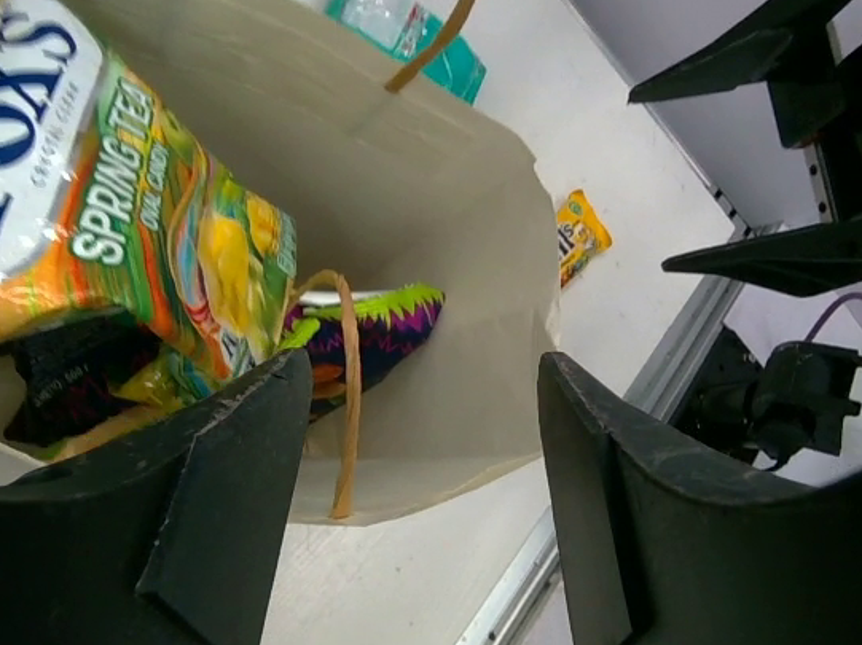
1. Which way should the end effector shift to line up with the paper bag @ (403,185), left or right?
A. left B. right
A.
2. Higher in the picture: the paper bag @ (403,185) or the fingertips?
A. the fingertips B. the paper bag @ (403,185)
B.
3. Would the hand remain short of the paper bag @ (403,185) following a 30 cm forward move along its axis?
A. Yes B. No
B.
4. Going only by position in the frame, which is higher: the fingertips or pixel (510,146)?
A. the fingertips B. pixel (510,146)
B.
